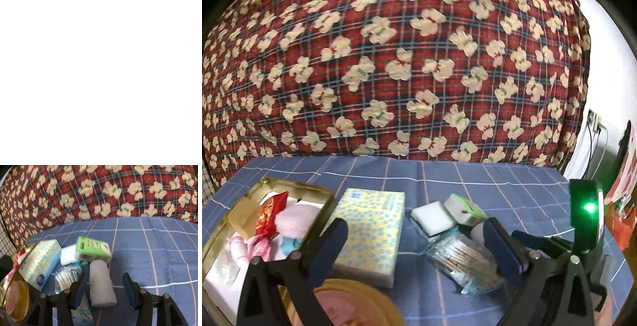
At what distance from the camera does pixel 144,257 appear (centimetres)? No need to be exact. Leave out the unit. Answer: 16
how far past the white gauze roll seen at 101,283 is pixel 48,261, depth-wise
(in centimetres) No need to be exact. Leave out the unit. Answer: 7
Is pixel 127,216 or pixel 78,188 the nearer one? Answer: pixel 78,188
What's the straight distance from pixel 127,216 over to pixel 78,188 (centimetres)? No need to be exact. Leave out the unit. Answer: 24
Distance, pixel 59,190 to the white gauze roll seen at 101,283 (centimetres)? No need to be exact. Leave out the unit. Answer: 39
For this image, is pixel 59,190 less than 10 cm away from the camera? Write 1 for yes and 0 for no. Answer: 0
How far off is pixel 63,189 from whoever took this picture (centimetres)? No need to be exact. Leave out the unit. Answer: 28
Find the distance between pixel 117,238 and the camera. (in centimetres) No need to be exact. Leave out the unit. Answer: 24
